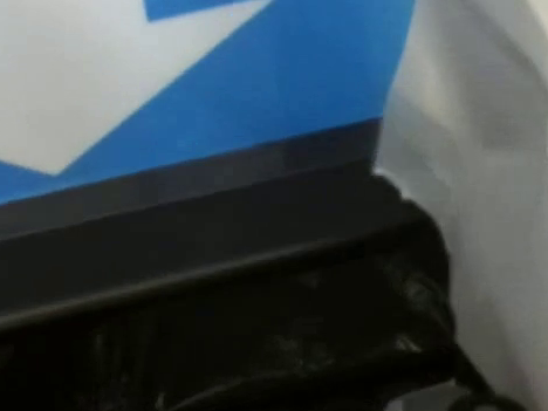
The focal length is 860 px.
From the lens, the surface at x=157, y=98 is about 173 mm away.
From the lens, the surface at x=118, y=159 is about 171 mm away.
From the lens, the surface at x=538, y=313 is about 118 mm away.
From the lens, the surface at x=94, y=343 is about 557 mm away.
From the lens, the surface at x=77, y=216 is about 169 mm away.
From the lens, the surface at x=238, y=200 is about 166 mm away.
